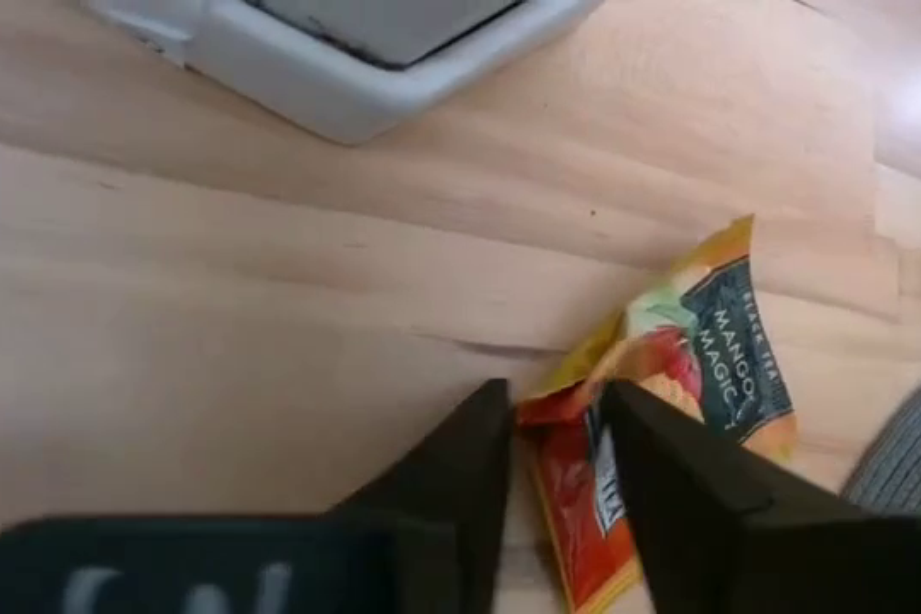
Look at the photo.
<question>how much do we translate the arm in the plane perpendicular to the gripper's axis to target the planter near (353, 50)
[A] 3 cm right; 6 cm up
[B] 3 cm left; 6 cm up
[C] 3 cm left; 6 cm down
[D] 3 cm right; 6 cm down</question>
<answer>[B] 3 cm left; 6 cm up</answer>
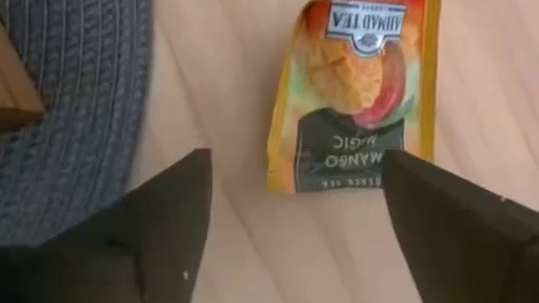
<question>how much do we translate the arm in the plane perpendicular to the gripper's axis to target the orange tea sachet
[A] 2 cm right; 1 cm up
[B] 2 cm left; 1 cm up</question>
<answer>[A] 2 cm right; 1 cm up</answer>
